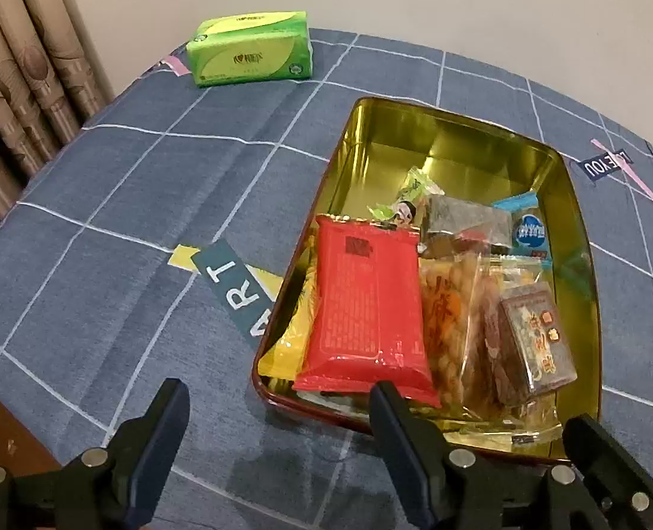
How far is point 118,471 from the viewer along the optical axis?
5.9 cm

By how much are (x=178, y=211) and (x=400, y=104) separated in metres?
0.193

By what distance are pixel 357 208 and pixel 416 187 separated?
4.9cm

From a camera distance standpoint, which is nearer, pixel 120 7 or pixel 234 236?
pixel 234 236

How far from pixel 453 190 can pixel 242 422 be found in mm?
229

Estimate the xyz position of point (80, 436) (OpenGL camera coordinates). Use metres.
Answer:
(-0.143, -0.102, -0.163)

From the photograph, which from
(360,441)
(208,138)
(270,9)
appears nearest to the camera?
(360,441)

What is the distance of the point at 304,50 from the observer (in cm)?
34.4

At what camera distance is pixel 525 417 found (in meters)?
0.150

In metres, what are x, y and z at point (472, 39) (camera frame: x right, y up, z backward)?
(0.216, 0.317, -0.416)

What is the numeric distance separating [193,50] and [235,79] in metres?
0.059

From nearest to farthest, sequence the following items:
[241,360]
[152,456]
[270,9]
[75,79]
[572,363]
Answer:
[152,456] → [572,363] → [241,360] → [270,9] → [75,79]

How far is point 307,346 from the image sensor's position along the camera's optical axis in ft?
0.513

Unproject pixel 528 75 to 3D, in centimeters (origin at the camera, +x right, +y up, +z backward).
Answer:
(30.1, 27.4, -42.0)

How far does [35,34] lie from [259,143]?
26.39 inches

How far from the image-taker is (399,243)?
0.668ft

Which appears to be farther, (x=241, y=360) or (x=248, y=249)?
(x=248, y=249)

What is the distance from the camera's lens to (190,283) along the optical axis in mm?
225

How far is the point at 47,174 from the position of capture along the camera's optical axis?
0.300 metres

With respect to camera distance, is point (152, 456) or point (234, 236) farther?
point (234, 236)

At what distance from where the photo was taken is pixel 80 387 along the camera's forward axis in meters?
0.182

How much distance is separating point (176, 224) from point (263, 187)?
0.236ft

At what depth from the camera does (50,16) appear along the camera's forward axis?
18.22 inches
